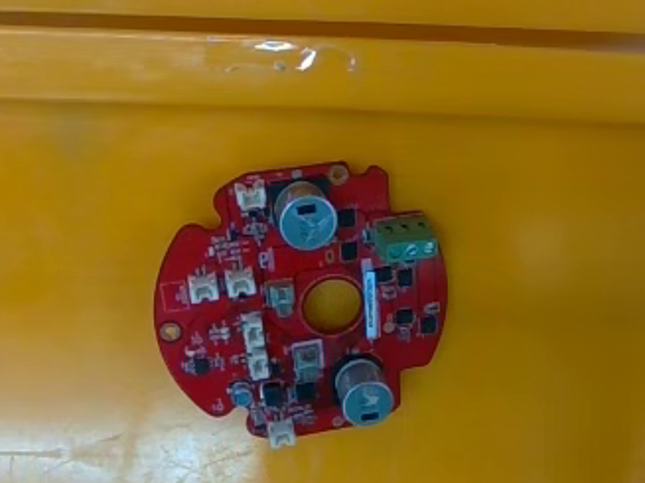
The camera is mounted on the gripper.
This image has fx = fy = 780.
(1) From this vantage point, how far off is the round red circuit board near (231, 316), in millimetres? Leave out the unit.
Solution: 236
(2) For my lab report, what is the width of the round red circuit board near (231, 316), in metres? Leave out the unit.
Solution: 0.090
